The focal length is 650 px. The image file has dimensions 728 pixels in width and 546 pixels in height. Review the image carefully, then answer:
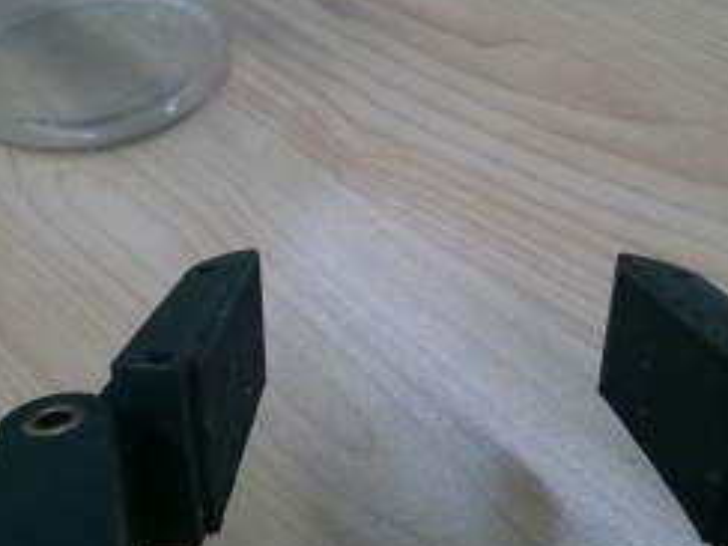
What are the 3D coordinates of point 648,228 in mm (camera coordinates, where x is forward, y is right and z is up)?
(156, 69, 11)

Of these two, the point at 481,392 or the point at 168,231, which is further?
the point at 168,231

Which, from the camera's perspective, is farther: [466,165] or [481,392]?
[466,165]

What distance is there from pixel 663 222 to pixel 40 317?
5.69 inches

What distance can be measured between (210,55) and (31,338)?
90mm

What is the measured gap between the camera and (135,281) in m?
0.143

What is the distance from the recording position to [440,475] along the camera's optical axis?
0.119 metres

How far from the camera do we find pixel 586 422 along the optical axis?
0.125 metres

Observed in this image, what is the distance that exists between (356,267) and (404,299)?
0.045ft

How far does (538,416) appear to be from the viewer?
0.126m

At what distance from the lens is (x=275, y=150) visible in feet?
0.552

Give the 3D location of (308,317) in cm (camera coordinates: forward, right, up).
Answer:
(13.9, -1.2, -1.0)

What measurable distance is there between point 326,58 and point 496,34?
55 millimetres

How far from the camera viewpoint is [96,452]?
61mm

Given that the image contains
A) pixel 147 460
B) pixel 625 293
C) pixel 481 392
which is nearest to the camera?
pixel 147 460

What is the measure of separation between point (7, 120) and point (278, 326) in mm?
92

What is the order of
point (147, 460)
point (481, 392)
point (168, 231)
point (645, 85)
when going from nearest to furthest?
1. point (147, 460)
2. point (481, 392)
3. point (168, 231)
4. point (645, 85)

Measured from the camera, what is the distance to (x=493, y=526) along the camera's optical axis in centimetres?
11.3

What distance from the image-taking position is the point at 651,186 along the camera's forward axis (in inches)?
6.46

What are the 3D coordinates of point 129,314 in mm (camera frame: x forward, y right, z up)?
(138, -49, -9)

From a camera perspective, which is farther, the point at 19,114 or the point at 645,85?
the point at 645,85

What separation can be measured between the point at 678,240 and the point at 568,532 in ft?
0.257

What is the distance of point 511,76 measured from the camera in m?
0.190
